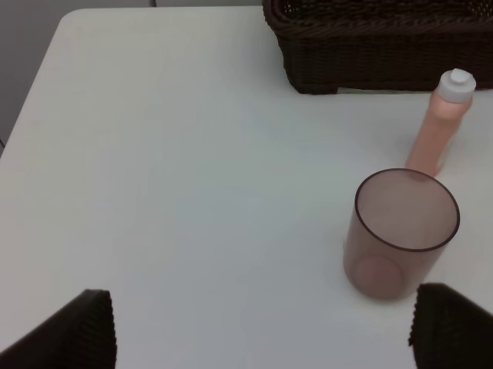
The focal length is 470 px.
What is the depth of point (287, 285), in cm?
39.3
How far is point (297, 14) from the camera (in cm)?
58.8
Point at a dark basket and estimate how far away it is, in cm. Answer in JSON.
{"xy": [378, 47], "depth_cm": 48.2}
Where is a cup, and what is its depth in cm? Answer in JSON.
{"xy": [401, 231], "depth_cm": 38.7}
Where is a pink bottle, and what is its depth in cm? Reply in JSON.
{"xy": [442, 122], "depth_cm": 40.3}
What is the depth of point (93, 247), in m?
0.424
